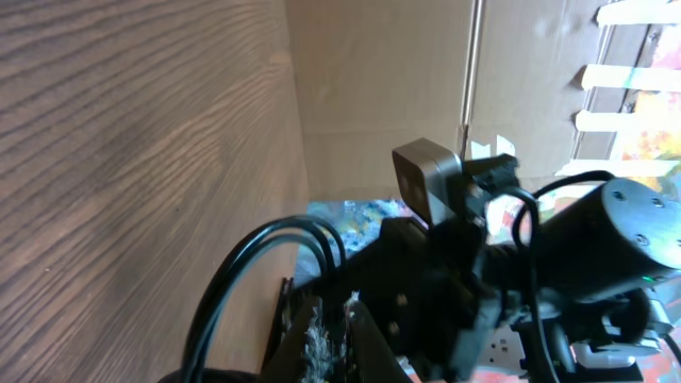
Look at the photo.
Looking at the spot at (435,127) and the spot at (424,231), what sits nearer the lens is the spot at (424,231).
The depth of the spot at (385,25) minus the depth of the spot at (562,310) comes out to 537 mm.
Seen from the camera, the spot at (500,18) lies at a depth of 779 mm.
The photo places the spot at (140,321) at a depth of 234 mm.
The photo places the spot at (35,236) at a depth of 161 mm.
